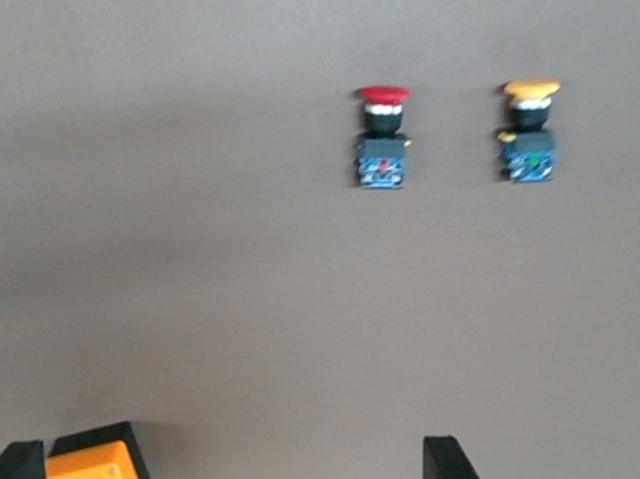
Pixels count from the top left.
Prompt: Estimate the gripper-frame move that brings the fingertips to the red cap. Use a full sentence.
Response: For the tool tip to get to the red cap, move it 9.1 cm right, 11.4 cm up and 33.7 cm forward.

